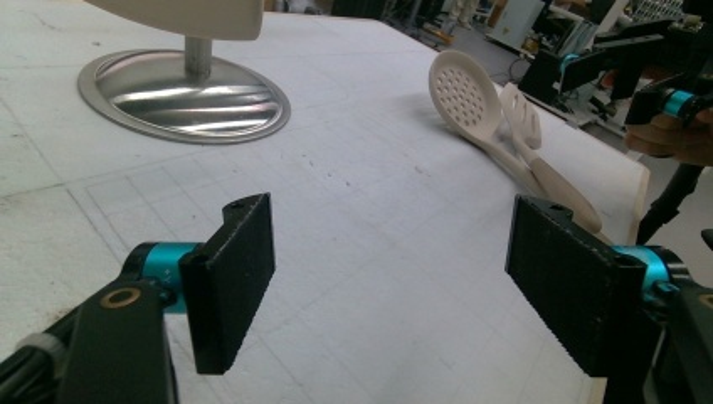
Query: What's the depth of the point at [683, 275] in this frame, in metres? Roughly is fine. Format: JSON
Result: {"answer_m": 0.07}
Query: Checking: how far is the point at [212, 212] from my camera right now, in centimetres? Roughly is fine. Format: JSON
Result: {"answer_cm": 20}
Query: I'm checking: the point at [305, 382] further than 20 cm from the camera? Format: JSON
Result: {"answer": false}
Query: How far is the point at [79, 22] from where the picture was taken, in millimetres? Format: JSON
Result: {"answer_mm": 315}
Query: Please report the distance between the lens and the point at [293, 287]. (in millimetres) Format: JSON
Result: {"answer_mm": 176}
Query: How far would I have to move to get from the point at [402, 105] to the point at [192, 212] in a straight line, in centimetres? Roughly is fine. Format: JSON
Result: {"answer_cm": 27}
